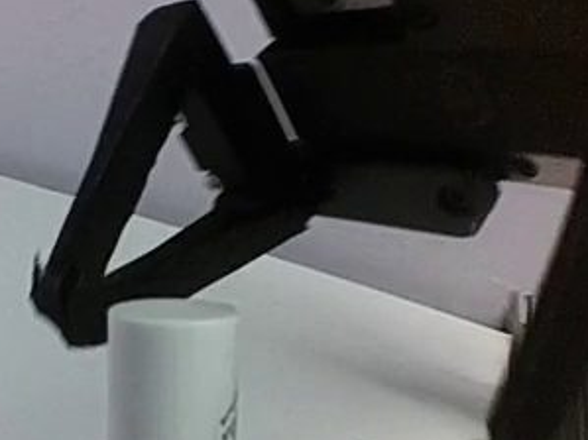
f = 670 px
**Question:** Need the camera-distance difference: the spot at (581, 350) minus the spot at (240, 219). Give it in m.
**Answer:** -0.093 metres

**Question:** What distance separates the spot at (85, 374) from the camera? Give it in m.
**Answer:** 0.483 metres

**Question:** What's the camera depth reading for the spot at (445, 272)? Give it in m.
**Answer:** 0.707 metres

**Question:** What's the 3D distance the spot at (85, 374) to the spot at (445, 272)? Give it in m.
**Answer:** 0.397 metres

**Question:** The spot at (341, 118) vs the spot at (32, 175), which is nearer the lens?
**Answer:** the spot at (341, 118)

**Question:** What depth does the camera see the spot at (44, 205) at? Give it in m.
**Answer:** 0.706 metres

